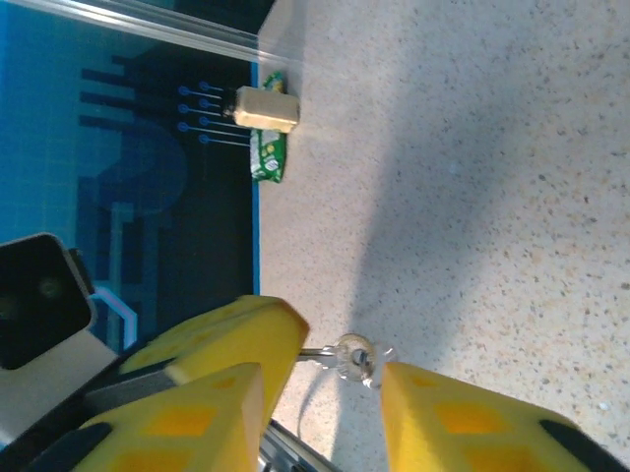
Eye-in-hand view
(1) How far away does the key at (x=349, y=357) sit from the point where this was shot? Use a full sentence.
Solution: The key at (x=349, y=357) appears at a camera distance of 12.8 cm.
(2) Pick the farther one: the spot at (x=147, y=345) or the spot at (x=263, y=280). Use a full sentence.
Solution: Looking at the spot at (x=147, y=345) and the spot at (x=263, y=280), the one further back is the spot at (x=263, y=280).
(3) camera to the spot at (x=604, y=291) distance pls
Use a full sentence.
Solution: By my estimate, the spot at (x=604, y=291) is 19.6 cm from the camera.
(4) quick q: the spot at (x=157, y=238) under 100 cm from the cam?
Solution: Yes
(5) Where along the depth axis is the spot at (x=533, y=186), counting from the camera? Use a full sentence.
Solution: By my estimate, the spot at (x=533, y=186) is 23.3 cm from the camera.
